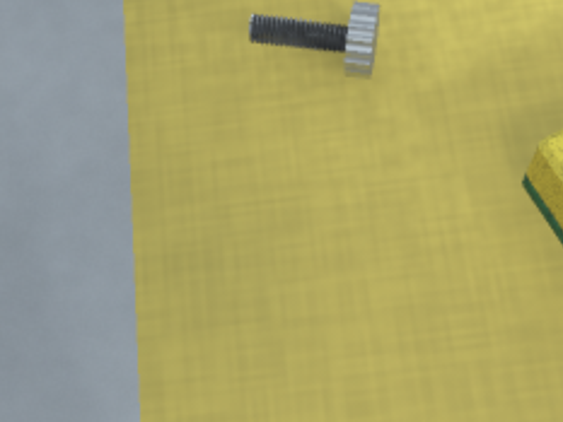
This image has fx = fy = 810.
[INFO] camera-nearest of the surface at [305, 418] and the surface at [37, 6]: The surface at [305, 418]
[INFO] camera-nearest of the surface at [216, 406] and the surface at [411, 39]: The surface at [216, 406]
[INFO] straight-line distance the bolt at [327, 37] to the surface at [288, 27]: 0.5 inches
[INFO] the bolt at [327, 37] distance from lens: 10.6 inches
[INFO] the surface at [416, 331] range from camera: 9.5 inches
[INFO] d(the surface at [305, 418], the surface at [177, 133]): 4.1 inches
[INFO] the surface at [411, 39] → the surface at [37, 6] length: 5.3 inches
